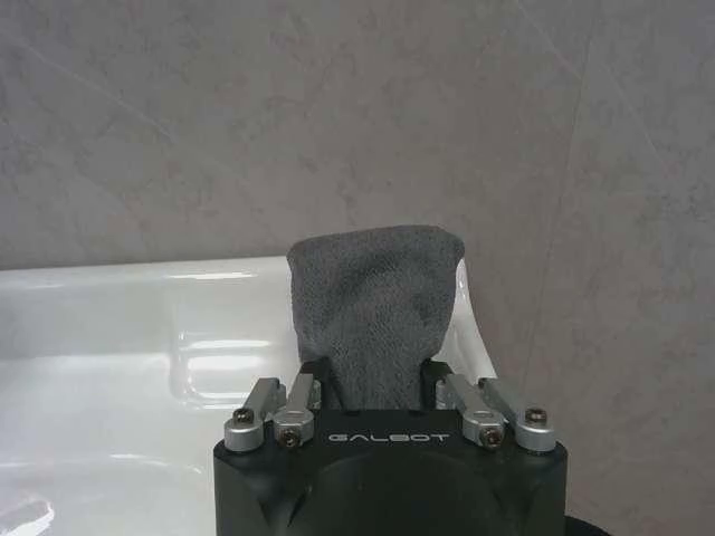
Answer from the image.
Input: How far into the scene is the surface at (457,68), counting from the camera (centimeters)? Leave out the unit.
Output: 27.6
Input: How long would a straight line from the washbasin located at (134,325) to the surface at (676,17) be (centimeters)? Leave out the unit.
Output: 42.0
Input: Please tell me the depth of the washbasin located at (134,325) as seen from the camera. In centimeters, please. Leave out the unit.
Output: 33.0
